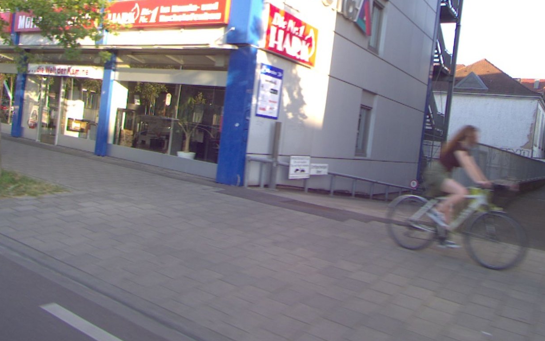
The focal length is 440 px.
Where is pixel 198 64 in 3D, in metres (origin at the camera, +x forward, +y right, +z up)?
(13.10, -2.20, 3.05)

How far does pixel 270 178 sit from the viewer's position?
10.7m

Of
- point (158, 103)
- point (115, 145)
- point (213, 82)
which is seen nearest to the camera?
point (213, 82)

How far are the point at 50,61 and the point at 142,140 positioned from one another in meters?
5.78

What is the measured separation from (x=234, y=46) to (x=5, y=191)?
5151mm

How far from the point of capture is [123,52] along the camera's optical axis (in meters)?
13.2

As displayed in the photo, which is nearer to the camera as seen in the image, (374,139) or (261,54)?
(261,54)

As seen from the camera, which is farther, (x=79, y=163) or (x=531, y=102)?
(x=531, y=102)

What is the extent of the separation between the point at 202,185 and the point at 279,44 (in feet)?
11.8

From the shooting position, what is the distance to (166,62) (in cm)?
1354

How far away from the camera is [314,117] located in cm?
1226

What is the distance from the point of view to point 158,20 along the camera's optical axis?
36.6ft

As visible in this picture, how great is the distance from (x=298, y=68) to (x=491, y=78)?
160 ft

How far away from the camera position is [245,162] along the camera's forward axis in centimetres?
1007

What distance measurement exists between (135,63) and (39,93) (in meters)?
4.21

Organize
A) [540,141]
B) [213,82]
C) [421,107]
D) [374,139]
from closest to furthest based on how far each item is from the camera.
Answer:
[213,82], [374,139], [421,107], [540,141]

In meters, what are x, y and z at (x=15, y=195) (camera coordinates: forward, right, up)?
(7.31, -4.07, -0.36)

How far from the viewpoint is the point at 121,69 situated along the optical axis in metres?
12.9

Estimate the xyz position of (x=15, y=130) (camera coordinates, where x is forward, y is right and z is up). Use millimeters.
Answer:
(16213, -9093, 1388)

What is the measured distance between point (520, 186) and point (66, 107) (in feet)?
56.5

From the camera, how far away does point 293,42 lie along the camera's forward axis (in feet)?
35.1

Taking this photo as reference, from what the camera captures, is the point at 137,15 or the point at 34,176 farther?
the point at 137,15

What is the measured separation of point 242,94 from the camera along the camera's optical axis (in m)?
9.83
